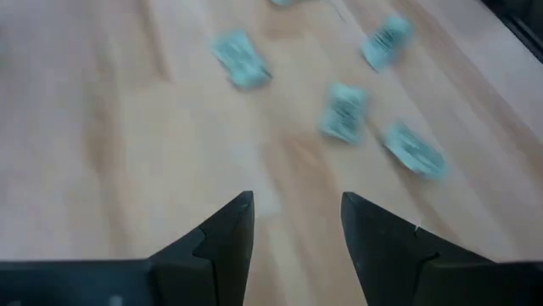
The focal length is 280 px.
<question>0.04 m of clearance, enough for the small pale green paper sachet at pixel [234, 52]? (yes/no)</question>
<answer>Yes.</answer>
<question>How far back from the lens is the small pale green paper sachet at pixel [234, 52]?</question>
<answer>9.0 in.</answer>
